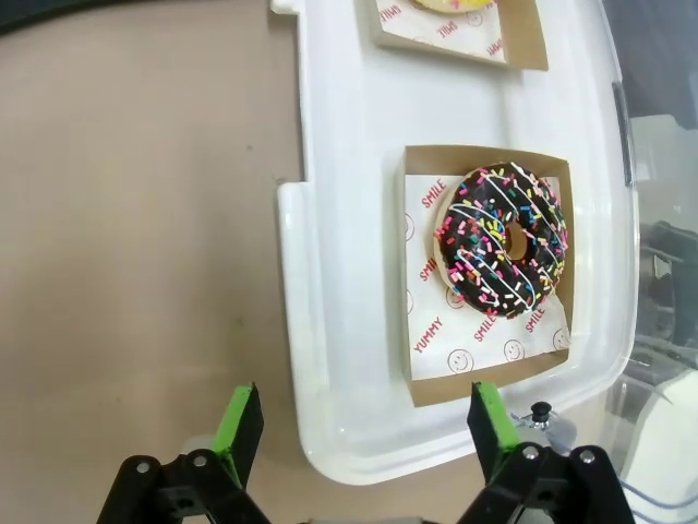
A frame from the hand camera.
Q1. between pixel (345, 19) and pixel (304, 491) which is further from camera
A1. Pixel (304, 491).

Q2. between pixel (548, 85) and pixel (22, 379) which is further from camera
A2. Pixel (548, 85).

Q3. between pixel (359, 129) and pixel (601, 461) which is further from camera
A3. Pixel (359, 129).

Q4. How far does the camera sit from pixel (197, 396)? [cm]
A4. Roughly 21.1 centimeters.

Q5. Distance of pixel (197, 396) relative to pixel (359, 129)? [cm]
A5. Roughly 17.5 centimeters.

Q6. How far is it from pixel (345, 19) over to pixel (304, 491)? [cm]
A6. Roughly 28.5 centimeters.

